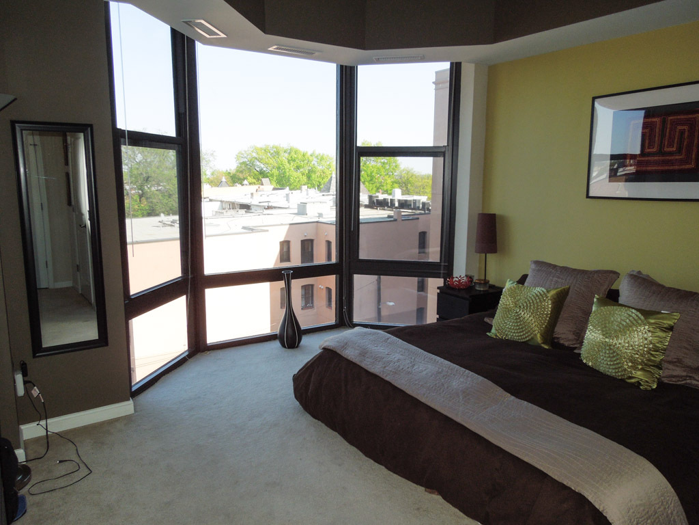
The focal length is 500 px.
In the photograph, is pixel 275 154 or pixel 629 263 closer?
pixel 629 263

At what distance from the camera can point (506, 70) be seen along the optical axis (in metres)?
4.39

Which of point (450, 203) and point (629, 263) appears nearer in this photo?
point (629, 263)

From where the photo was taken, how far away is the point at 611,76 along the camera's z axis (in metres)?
3.60

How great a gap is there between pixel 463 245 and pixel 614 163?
59.4 inches

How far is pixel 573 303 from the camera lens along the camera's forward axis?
319 centimetres

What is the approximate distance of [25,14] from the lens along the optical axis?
109 inches

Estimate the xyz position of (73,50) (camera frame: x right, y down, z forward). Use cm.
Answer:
(-163, -125, 293)

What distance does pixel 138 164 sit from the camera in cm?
355

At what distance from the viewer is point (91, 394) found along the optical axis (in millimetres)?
3232

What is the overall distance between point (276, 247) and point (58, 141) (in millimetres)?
2174

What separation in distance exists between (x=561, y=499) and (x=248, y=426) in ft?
6.46

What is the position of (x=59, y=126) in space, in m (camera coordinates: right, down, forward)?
(-1.71, -0.80, 2.92)

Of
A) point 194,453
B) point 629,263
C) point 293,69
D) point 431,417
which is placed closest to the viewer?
point 431,417

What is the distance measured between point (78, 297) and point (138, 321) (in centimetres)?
60

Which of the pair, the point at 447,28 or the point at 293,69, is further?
the point at 293,69

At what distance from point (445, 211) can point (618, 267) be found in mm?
1666

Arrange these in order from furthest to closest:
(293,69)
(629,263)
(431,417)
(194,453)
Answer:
(293,69)
(629,263)
(194,453)
(431,417)

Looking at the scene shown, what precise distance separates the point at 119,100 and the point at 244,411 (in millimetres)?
2248

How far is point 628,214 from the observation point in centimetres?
358

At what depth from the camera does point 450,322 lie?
12.0 ft

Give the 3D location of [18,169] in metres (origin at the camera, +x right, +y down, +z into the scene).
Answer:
(-1.89, -0.53, 2.83)

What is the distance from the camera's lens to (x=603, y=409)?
7.41ft
